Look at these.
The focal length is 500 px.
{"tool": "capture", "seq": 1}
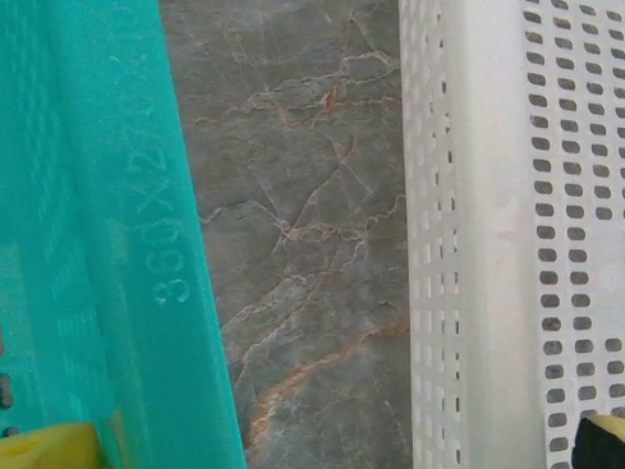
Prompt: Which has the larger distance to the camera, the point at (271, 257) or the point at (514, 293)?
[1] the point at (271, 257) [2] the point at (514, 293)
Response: [1] the point at (271, 257)

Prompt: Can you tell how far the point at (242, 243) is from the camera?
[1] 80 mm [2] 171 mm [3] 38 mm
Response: [2] 171 mm

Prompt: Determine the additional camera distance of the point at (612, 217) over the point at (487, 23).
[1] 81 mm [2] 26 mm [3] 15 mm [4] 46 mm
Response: [1] 81 mm

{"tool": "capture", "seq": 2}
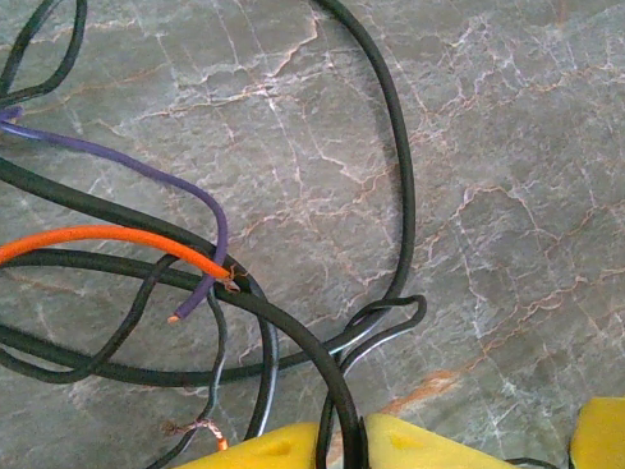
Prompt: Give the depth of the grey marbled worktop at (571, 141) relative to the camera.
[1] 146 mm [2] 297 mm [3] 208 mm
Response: [1] 146 mm

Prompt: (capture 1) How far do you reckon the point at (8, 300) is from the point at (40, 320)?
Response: 10 mm

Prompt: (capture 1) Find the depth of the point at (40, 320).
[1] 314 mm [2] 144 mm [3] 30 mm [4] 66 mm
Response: [2] 144 mm

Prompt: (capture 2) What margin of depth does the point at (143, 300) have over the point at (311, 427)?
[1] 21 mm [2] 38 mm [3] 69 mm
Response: [1] 21 mm

